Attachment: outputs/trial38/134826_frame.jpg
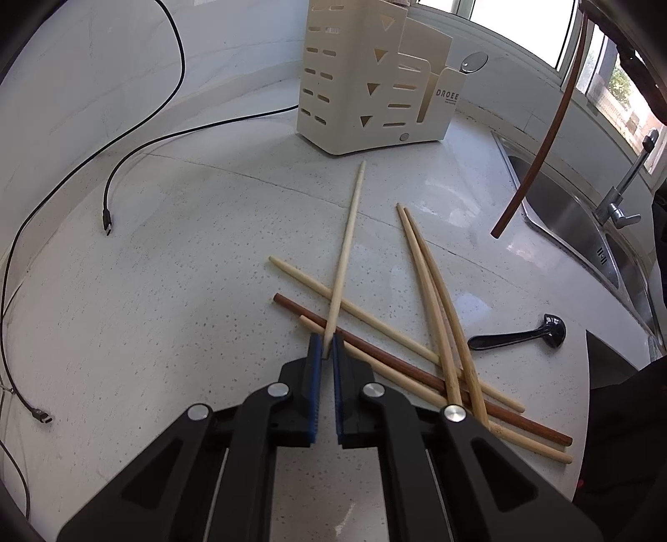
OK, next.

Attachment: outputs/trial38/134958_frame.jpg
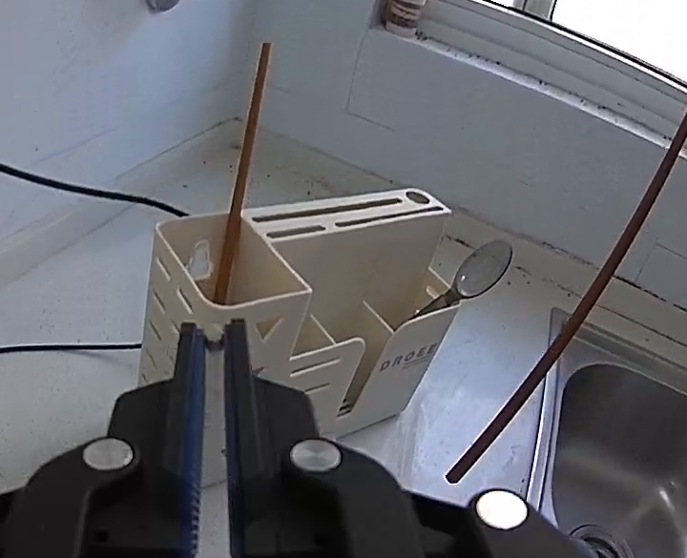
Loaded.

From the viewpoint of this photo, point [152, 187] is sixty-three centimetres away.
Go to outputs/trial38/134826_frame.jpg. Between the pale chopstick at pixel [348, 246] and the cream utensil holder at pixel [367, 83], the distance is fifteen centimetres.
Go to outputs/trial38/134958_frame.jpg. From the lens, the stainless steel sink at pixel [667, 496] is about sixty-four centimetres away.
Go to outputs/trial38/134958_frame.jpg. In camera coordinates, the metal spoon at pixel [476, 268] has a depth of forty-one centimetres.
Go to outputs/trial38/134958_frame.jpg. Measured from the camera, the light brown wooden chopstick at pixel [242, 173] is thirty-three centimetres away.
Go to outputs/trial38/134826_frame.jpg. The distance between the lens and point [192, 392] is eleven centimetres.
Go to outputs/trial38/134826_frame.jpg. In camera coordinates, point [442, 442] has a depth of six centimetres.
